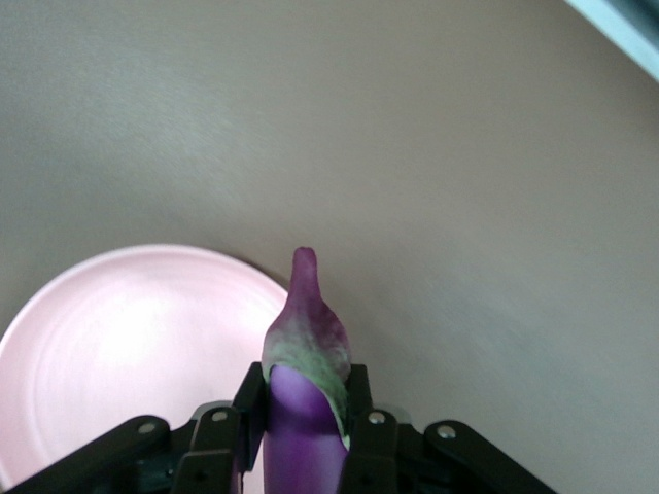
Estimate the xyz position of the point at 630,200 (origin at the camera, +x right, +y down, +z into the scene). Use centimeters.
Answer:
(20.4, -3.5, 27.1)

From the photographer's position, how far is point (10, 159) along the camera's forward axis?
0.752 ft

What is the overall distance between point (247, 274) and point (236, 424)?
12.4cm

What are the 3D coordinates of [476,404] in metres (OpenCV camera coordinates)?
(0.099, 0.106, 0.275)

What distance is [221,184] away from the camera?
9.53 inches

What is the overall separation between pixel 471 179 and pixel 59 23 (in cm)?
26.0

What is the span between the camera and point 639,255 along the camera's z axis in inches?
10.85

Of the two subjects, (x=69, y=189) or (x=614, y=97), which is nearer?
(x=69, y=189)

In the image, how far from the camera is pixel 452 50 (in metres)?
0.249

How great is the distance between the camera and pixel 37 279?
0.237 m

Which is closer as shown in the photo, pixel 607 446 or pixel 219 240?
pixel 219 240

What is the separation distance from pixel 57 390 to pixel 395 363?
208 millimetres

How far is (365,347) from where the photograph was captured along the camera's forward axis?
26.2 cm

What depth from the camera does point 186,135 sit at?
237mm

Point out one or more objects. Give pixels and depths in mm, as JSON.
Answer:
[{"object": "pink plate", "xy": [124, 350], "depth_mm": 238}, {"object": "eggplant", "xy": [305, 412], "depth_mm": 132}]

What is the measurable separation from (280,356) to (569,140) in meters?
0.240

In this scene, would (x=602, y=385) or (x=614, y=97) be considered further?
(x=602, y=385)

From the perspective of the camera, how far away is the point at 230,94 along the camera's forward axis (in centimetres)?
23.8
